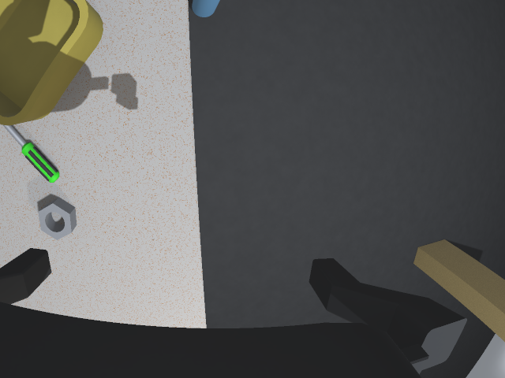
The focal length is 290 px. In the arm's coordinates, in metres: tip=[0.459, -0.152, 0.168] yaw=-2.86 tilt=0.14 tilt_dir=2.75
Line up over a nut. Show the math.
Nut: pixel (53, 225)
Where the gripper would land: (173, 157)
Offset right in the picture ~ -0.140 m
Offset up in the picture ~ -0.075 m
Picture right, in the arm's axes = (cos(yaw), sin(yaw)) = (cos(-2.86), sin(-2.86)) = (-0.961, -0.278)
Picture up, in the arm's axes = (-sin(yaw), cos(yaw)) = (0.278, -0.961)
Move = offset right * picture right + offset up * picture up = -0.140 * (-0.961, -0.278) + (-0.075) * (0.278, -0.961) = (0.114, 0.111) m
Goal = tip + move = (0.459, -0.152) + (0.114, 0.111) = (0.573, -0.041) m
Distance to move = sqrt(0.114**2 + 0.111**2) = 0.159 m
Lined up before the move (within 0.02 m)? 0.159 >= 0.02, so no
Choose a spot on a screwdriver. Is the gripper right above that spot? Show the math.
Screwdriver: pixel (35, 157)
Where the gripper would land: (173, 157)
Offset right in the picture ~ -0.148 m
Offset up in the picture ~ 0.006 m
Picture right, in the arm's axes = (cos(yaw), sin(yaw)) = (cos(-2.86), sin(-2.86)) = (-0.961, -0.278)
Picture up, in the arm's axes = (-sin(yaw), cos(yaw)) = (0.278, -0.961)
Move = offset right * picture right + offset up * picture up = -0.148 * (-0.961, -0.278) + 0.006 * (0.278, -0.961) = (0.144, 0.035) m
Goal = tip + move = (0.459, -0.152) + (0.144, 0.035) = (0.603, -0.117) m
Distance to move = sqrt(0.144**2 + 0.035**2) = 0.148 m
Lined up (within 0.02 m)? 0.148 >= 0.02, so no
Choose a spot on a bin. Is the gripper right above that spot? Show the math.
Bin: pixel (8, 50)
Where the gripper would land: (173, 157)
Offset right in the picture ~ -0.187 m
Offset up in the picture ~ 0.125 m
Picture right, in the arm's axes = (cos(yaw), sin(yaw)) = (cos(-2.86), sin(-2.86)) = (-0.961, -0.278)
Picture up, in the arm's axes = (-sin(yaw), cos(yaw)) = (0.278, -0.961)
Move = offset right * picture right + offset up * picture up = -0.187 * (-0.961, -0.278) + 0.125 * (0.278, -0.961) = (0.214, -0.068) m
Goal = tip + move = (0.459, -0.152) + (0.214, -0.068) = (0.673, -0.220) m
Distance to move = sqrt(0.214**2 + (-0.068)**2) = 0.225 m
Lined up (within 0.02 m)? 0.225 >= 0.02, so no
